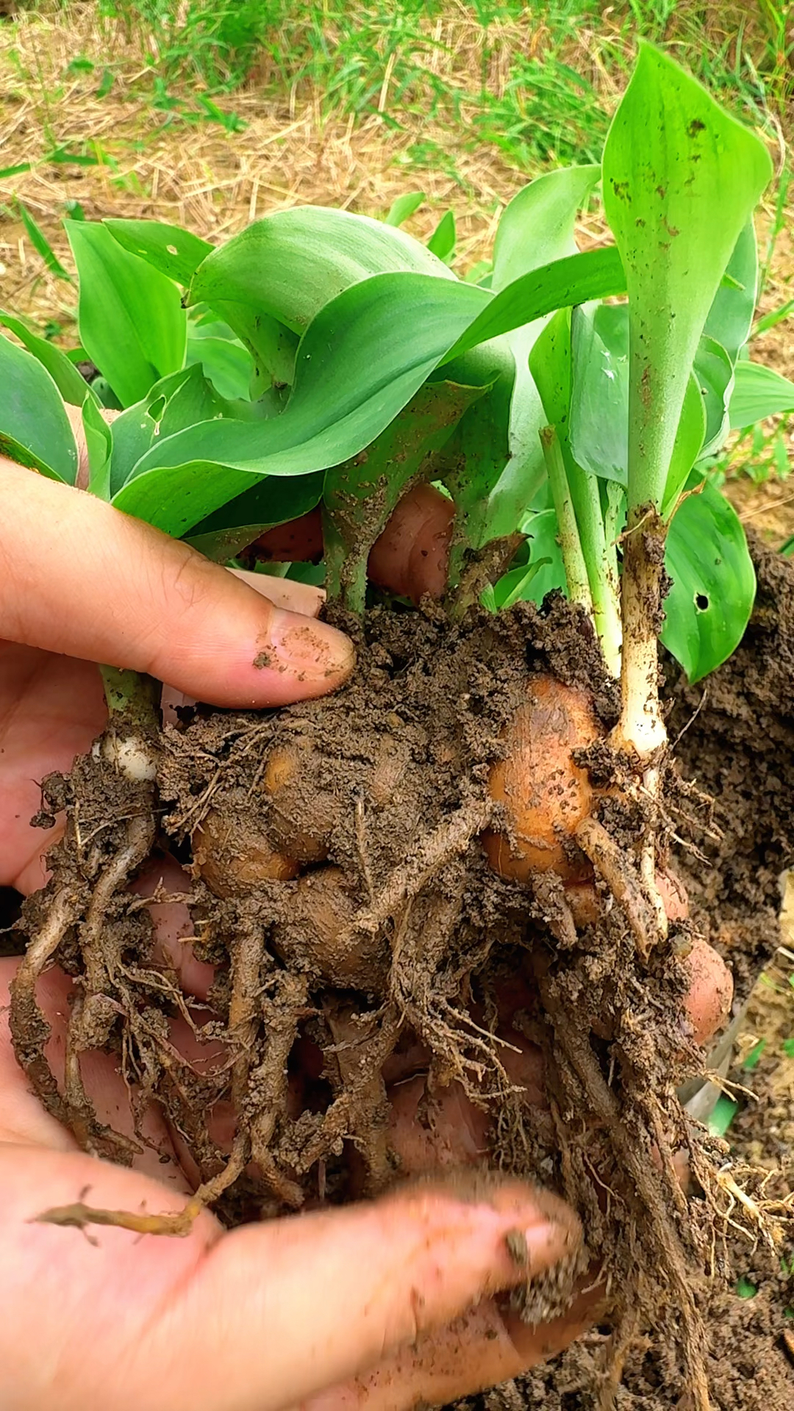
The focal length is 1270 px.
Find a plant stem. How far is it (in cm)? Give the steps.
Position in the image: (642, 635)
Edges: (639, 757), (645, 505)
Size in the image = sqrt((645 - 639)**2 + (757 - 505)**2) = 252 px
Physical size ~ 4.1 cm
Distance from the camera = focal length * physical size / size in the image = 1270 * 4.1 / 252 = 20.7 cm
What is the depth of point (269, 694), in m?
0.21
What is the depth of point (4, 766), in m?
0.25
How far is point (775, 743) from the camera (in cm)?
27.7
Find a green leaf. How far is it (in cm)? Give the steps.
Position in the image: (343, 383)
Edges: (127, 510), (602, 251)
Size in the image = sqrt((602 - 127)**2 + (510 - 251)**2) = 541 px
Physical size ~ 8.3 cm
Distance from the camera = focal length * physical size / size in the image = 1270 * 8.3 / 541 = 19.5 cm
